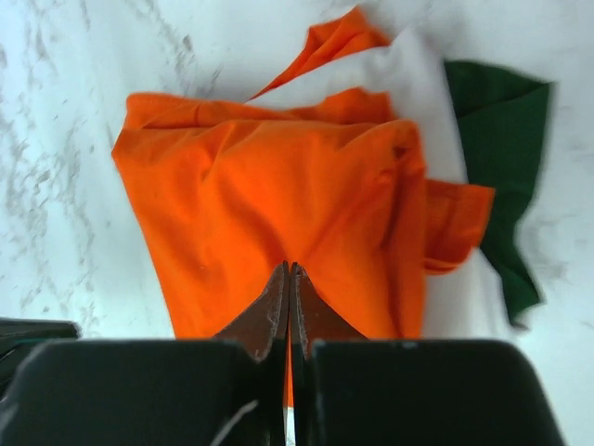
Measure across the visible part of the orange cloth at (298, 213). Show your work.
True size: about 21.3 cm
Opposite edges: (135, 213), (488, 213)
Size in pixels = 488 - 135 = 353 px
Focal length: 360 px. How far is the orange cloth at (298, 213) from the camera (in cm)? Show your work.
Depth = focal length * true size / size in pixels = 360 * 21.3 / 353 = 21.7 cm
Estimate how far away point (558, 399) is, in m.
0.248
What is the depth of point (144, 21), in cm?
32.3
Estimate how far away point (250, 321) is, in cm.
9.0
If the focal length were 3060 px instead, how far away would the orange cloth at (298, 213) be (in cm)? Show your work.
Depth = focal length * true size / size in pixels = 3060 * 21.3 / 353 = 184.6 cm
